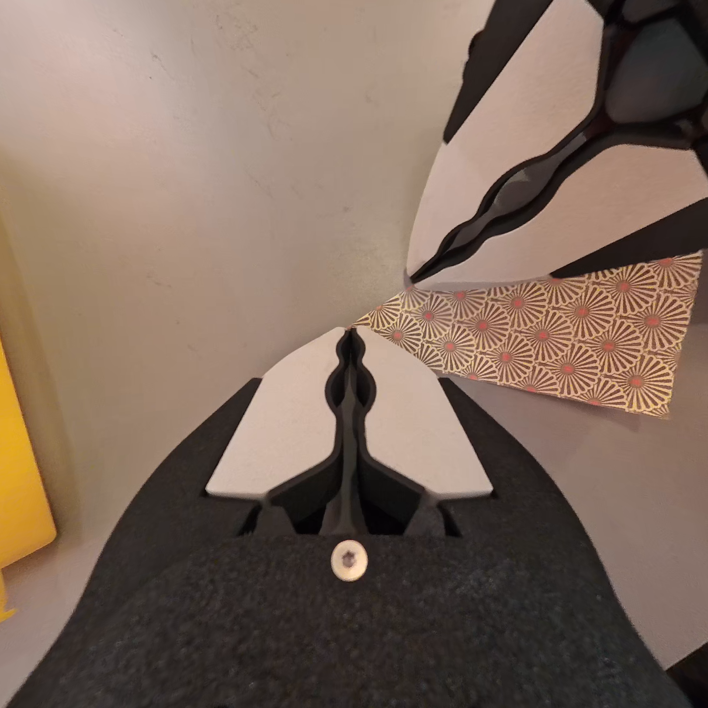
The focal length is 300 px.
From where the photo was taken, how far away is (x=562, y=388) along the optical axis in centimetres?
13.6

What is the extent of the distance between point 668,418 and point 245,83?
279 mm

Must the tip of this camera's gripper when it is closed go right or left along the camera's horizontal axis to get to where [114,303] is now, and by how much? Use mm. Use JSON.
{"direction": "left", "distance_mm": 123}

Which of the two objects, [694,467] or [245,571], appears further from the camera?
[694,467]

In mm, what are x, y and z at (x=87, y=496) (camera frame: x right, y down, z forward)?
(-124, 66, 138)

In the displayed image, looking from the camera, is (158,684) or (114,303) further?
(114,303)

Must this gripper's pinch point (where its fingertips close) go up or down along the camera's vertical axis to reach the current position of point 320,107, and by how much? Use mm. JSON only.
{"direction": "up", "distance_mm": 130}

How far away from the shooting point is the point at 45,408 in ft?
0.479

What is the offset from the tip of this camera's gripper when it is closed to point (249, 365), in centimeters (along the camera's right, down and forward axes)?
(-5.0, 1.5, 0.3)

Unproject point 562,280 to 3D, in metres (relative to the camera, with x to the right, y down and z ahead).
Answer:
(0.099, -0.035, 0.142)

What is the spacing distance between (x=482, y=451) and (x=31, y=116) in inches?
11.58

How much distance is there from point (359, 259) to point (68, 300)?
154mm

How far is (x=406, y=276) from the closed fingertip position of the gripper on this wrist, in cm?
4.1

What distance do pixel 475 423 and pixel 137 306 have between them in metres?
0.167

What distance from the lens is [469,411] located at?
0.272ft

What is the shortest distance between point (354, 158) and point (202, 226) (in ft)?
0.296

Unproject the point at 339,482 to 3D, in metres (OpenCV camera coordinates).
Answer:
(-0.004, 0.033, 0.076)

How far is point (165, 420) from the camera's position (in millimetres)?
143

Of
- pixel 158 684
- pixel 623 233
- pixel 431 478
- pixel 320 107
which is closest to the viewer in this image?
pixel 158 684

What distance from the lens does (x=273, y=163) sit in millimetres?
164

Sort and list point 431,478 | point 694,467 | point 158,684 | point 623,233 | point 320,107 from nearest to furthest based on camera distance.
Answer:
point 158,684, point 431,478, point 623,233, point 694,467, point 320,107

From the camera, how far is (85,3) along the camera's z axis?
0.617 ft

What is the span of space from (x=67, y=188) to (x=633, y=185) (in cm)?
25.6

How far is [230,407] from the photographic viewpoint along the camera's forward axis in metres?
0.084

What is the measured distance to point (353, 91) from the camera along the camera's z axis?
16.9 centimetres

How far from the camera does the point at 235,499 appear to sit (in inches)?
2.46

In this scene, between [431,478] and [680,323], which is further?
[680,323]
